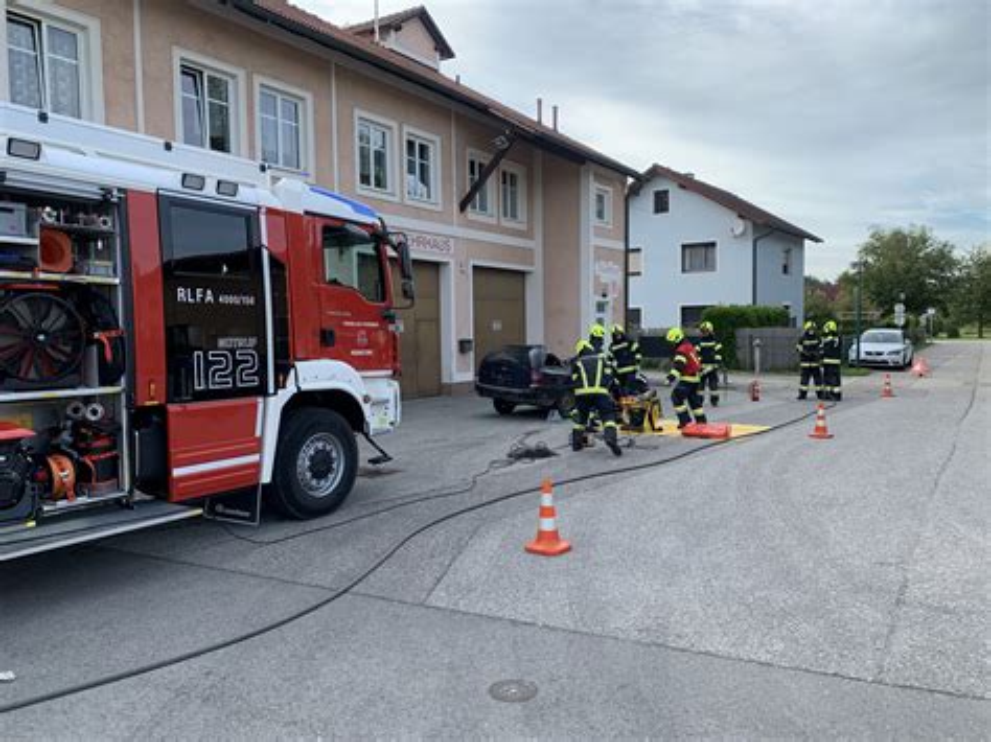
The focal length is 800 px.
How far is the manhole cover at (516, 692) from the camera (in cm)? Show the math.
Opposite edges: (487, 691), (538, 691)
True size: about 24.8 cm
Apparent size = 538 - 487 = 51 px
Depth = focal length * true size / apparent size = 800 * 24.8 / 51 = 389.0 cm
